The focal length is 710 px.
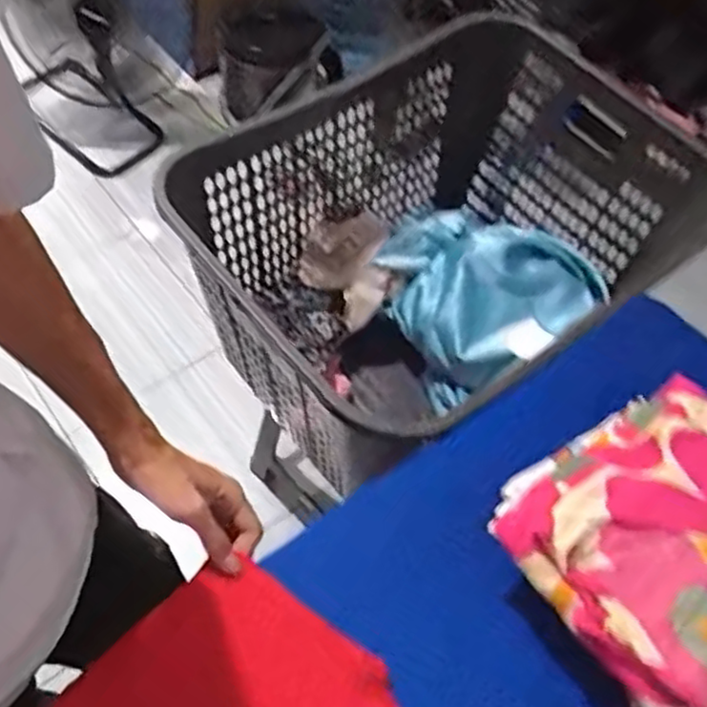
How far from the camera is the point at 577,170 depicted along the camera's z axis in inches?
39.91

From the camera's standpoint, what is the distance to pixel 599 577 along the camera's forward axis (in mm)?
506

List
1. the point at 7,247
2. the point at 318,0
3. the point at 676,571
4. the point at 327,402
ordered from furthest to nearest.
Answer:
1. the point at 318,0
2. the point at 327,402
3. the point at 676,571
4. the point at 7,247

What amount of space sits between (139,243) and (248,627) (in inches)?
53.08

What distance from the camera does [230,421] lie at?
4.796 feet

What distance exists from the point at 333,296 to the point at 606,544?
0.583 metres

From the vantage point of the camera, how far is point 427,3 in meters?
2.051

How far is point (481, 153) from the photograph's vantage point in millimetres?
1115

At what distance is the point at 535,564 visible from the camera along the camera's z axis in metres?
0.518

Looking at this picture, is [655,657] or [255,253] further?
[255,253]

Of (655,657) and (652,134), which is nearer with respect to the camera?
(655,657)

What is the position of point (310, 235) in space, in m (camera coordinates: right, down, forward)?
(-0.060, -0.163, 0.996)

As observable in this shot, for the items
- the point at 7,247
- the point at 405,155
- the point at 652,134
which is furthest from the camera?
the point at 405,155

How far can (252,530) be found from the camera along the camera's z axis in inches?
21.54

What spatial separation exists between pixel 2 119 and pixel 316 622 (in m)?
0.392

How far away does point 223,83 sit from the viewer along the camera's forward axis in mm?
1916

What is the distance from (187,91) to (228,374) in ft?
3.033

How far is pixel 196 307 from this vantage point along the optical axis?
5.247 feet

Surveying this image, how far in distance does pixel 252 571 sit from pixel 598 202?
2.313 ft

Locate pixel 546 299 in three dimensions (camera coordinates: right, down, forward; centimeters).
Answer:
(24.1, -6.7, 91.7)

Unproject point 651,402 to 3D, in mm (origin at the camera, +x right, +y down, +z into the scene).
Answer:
(250, 42, 614)

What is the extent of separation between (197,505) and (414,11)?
192.6cm

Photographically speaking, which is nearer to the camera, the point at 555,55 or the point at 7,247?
the point at 7,247
